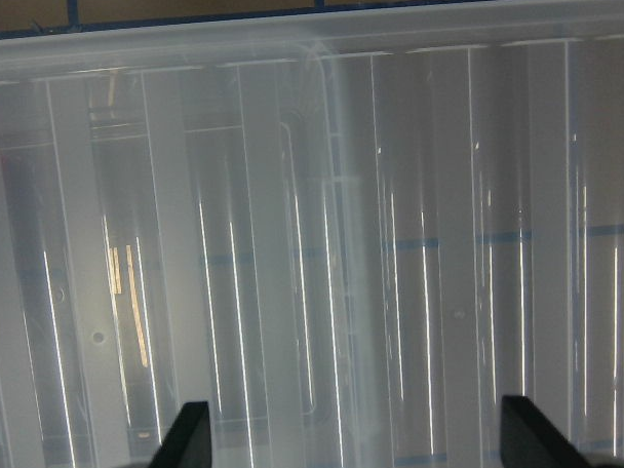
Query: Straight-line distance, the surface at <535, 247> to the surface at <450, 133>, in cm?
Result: 15.1cm
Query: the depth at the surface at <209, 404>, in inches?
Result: 20.0in
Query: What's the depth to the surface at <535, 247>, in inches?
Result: 19.7in
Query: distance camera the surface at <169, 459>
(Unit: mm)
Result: 113mm
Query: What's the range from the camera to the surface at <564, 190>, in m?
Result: 0.494m
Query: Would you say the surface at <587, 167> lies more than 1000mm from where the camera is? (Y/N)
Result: N
